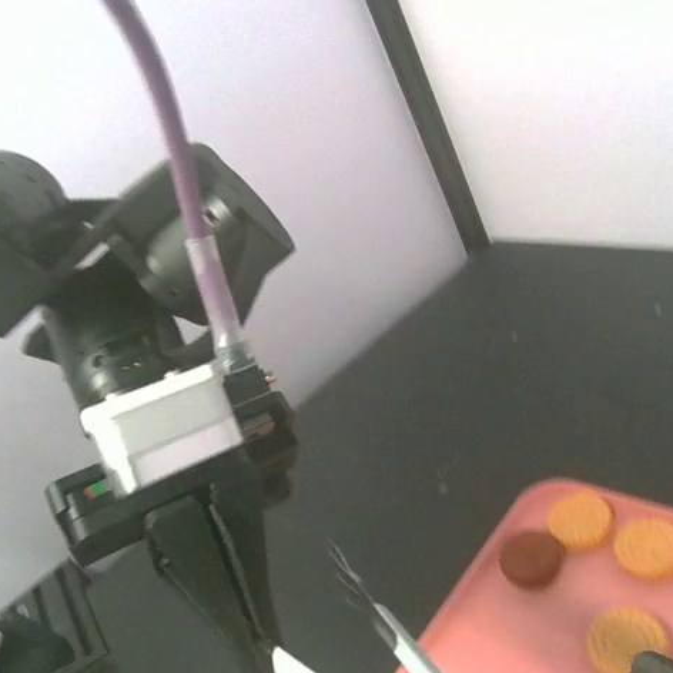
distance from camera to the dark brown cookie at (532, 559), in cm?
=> roughly 43.7 centimeters
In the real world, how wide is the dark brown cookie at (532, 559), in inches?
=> roughly 1.8 inches
